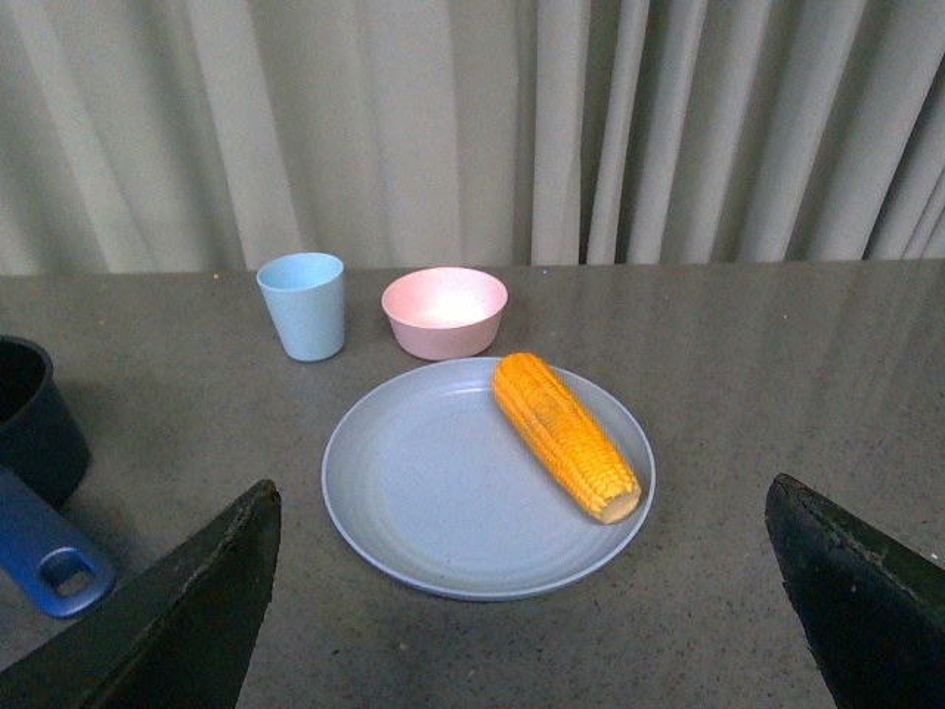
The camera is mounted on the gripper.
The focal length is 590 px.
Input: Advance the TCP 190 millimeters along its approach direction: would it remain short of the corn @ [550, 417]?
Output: Yes.
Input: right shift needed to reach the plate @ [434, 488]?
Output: No.
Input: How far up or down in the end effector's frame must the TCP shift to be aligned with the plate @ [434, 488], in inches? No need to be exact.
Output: 8 inches down.
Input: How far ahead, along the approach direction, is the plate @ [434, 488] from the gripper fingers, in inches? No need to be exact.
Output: 9 inches.
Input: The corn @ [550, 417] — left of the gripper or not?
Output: No.
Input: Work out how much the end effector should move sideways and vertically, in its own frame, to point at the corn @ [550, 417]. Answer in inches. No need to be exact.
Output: 2 inches right / 7 inches down.
